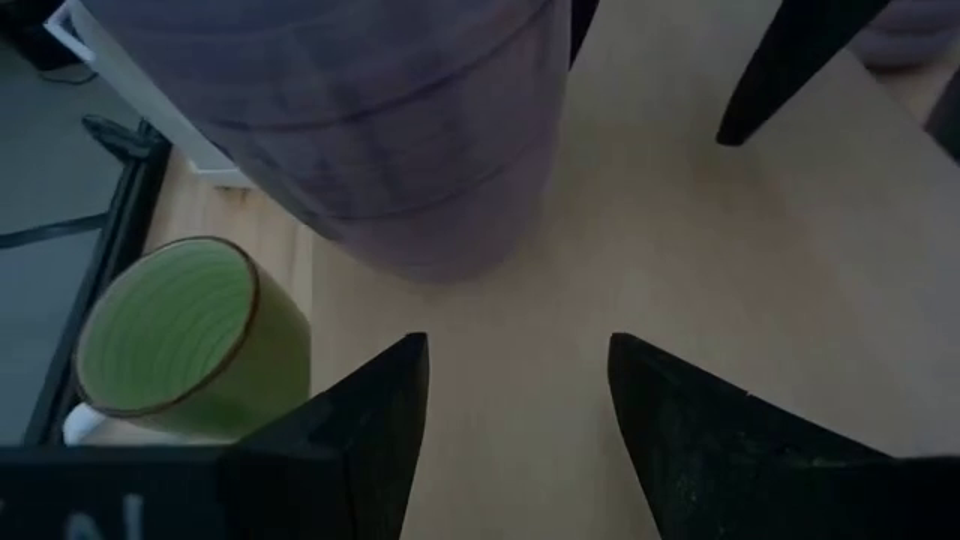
[request] depth of the green mug
Tell me briefly.
[reply] Close to 8.1 in.
[request] Is the green mug leftward or rightward of the gripper? Tell me briefly.
[reply] That's left.
[request] Vertically, in the tool's frame, how far is it from the tool tip's line to the green mug? Tell me briefly.
[reply] I'd say 1.9 in down.
